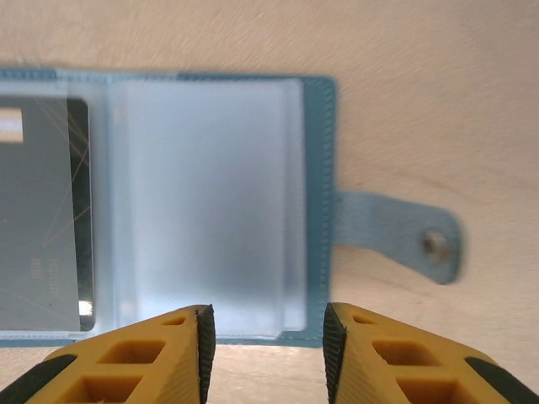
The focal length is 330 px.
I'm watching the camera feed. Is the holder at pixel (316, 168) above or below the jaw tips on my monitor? above
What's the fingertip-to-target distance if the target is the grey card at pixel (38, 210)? about 0.093 m
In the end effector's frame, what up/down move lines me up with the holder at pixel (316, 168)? up: 0.025 m
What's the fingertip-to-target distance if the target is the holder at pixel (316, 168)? about 0.060 m
